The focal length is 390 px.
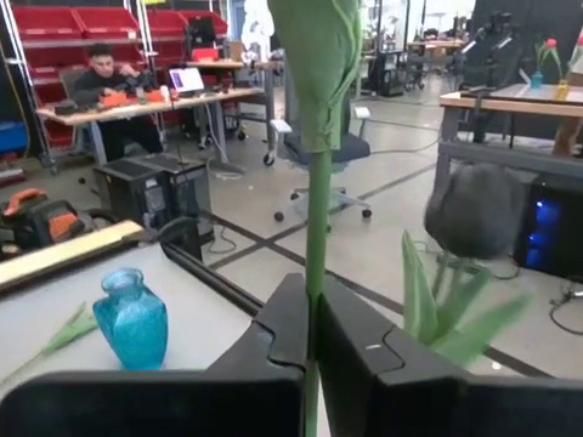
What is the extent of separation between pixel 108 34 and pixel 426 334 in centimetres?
449.2

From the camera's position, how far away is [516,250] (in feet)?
7.164

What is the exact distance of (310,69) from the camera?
8.1 cm

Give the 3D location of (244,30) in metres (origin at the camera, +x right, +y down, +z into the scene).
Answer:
(-0.431, -1.717, 3.576)

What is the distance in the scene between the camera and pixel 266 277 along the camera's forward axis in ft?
6.968

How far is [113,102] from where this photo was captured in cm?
285.3

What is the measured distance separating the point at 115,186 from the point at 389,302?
64.32 inches

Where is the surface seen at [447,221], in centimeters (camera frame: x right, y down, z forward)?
(7.3, 0.2, 18.7)

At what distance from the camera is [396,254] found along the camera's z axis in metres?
2.345

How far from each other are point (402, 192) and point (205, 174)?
1.646 metres

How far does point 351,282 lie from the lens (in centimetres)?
209.1

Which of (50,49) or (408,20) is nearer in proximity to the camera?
(50,49)

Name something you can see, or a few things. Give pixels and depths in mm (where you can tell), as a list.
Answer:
- green flower stem (313, 182)
- folded leaf (318, 49): 79 mm

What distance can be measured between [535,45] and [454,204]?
129.06 inches

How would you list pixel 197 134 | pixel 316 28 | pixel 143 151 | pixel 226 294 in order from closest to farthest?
pixel 316 28, pixel 226 294, pixel 143 151, pixel 197 134

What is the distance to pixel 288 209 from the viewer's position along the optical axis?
2.946 meters

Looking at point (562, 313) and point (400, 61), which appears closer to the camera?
point (562, 313)

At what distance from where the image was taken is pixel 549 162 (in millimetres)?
2109
